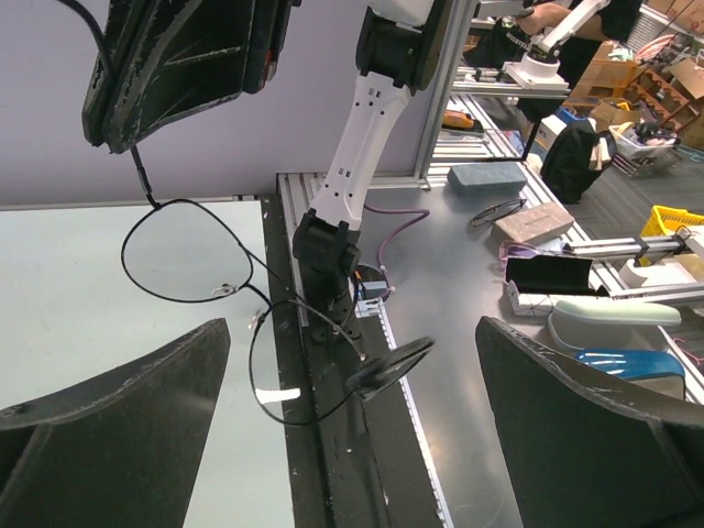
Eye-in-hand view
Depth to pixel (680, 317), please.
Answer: approximately 63.6 cm
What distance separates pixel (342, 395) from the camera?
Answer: approximately 55.9 cm
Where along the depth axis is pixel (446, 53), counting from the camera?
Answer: approximately 73.3 cm
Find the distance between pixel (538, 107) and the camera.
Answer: approximately 140.3 cm
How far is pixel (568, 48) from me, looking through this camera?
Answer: approximately 129.8 cm
